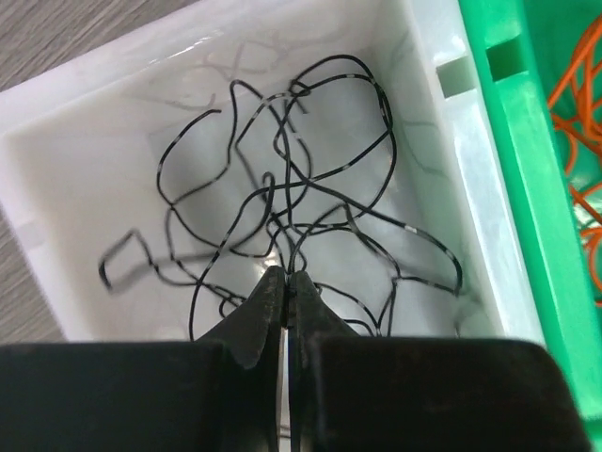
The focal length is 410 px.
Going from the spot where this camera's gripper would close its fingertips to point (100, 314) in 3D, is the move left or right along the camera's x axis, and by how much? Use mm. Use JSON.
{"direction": "left", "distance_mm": 52}

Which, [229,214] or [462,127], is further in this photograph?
[229,214]

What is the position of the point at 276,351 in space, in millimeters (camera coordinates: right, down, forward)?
(-6, 28, 90)

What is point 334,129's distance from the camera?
0.537 ft

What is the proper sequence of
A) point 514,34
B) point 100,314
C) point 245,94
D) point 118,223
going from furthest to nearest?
1. point 245,94
2. point 118,223
3. point 100,314
4. point 514,34

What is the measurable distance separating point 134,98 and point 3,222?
5.39 inches

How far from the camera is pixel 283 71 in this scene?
14.7 centimetres

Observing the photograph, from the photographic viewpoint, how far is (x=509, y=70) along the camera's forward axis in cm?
8.4

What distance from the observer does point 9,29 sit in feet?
0.56

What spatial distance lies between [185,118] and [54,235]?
7.7cm

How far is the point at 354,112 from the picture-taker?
0.529 ft

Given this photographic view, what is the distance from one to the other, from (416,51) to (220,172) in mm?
104

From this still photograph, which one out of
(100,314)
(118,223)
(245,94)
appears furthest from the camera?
(245,94)

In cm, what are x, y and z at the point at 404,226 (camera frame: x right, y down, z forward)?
(4.3, 0.0, 16.9)

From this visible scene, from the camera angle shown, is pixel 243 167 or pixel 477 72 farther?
pixel 243 167

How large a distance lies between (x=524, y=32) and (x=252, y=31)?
58 mm

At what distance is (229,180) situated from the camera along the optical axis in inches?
6.76

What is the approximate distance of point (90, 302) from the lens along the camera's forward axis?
0.11 m

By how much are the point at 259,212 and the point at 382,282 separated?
0.06 m

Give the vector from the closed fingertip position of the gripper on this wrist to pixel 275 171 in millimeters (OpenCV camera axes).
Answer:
(-5, -41, 20)

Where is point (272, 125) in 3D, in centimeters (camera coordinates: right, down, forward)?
(-1.2, -4.1, 16.6)

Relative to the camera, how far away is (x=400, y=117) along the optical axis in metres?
0.15

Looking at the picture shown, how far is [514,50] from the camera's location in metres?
0.08

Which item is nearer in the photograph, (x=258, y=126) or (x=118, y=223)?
(x=118, y=223)

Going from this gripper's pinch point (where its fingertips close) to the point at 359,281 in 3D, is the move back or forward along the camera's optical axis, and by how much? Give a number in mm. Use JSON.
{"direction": "forward", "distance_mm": 27}

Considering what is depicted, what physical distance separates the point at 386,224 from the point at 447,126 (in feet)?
0.28

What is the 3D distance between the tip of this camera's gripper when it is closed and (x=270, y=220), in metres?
0.03
